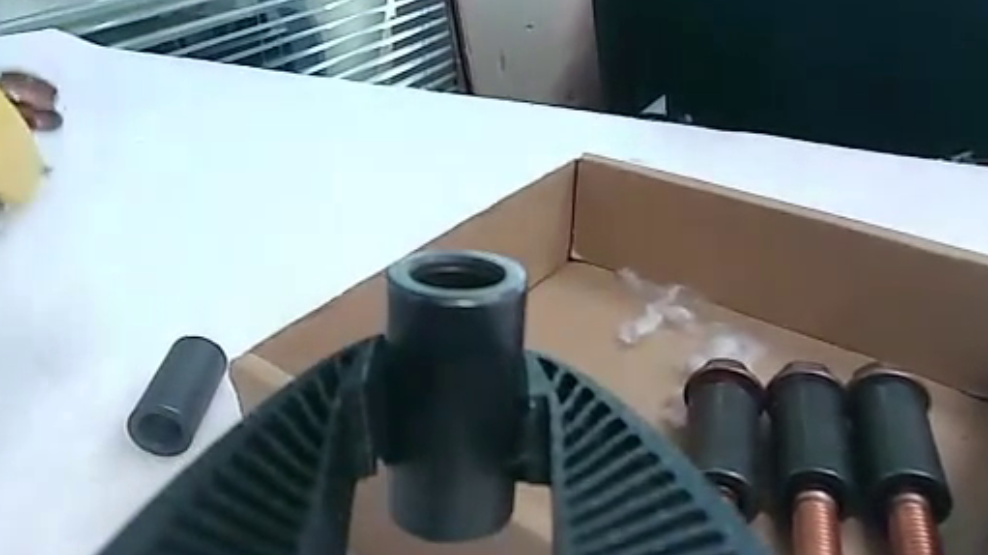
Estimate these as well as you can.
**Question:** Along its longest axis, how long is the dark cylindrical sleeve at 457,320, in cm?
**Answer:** 4.0 centimeters, roughly.

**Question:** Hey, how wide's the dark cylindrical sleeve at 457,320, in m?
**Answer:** My estimate is 0.018 meters.

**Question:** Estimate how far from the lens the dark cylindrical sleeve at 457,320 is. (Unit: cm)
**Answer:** Around 10.8 centimeters.

